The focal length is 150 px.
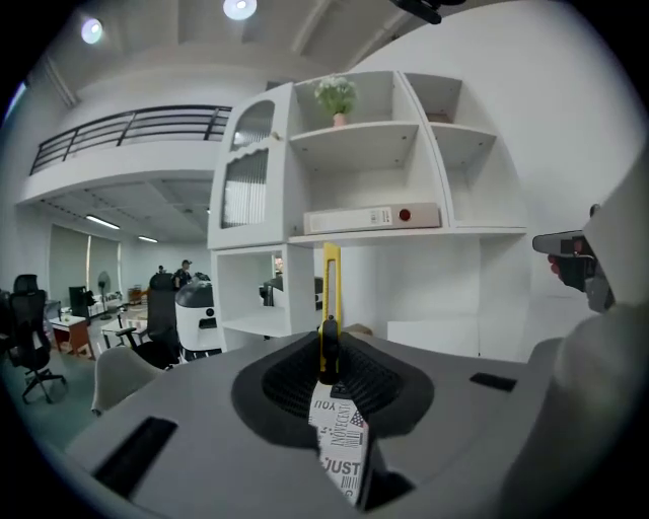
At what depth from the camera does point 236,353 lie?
6.7 cm

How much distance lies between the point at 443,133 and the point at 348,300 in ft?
4.362

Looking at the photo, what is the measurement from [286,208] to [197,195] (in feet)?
9.671

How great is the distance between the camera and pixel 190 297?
0.774 m

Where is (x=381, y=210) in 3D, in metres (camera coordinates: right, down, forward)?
(0.127, -0.107, 0.328)

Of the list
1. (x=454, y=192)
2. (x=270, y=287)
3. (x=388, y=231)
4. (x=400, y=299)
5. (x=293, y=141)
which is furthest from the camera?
(x=270, y=287)

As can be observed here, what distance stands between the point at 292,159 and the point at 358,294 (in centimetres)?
110.8

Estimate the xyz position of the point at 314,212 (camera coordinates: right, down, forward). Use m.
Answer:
(-0.027, -0.111, 0.368)

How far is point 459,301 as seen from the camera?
57.9 centimetres

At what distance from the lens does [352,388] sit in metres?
0.084

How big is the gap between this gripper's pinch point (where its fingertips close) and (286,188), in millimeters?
392

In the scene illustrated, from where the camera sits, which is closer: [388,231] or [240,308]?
[388,231]

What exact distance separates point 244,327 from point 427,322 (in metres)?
0.660

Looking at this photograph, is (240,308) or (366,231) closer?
(366,231)

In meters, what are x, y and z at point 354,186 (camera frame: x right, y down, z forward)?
(0.117, -0.294, 0.591)

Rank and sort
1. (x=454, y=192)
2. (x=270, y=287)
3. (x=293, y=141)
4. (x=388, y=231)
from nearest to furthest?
(x=388, y=231) → (x=293, y=141) → (x=454, y=192) → (x=270, y=287)

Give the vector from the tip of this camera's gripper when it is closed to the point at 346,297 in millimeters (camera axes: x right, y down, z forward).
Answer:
(184, 329, 1305)

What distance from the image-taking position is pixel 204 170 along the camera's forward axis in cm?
141.2

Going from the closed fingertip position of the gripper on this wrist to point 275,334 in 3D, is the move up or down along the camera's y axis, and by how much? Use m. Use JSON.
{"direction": "down", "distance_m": 0.162}

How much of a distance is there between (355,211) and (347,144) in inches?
10.49

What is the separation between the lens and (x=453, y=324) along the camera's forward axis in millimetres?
477

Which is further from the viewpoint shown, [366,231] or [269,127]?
[269,127]

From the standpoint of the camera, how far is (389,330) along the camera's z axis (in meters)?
0.547

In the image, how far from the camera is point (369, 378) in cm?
6.8

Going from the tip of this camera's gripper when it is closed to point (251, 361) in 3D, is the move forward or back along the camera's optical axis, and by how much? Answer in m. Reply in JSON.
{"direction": "back", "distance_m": 0.049}

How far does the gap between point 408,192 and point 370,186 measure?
0.151 meters

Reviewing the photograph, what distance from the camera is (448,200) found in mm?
299
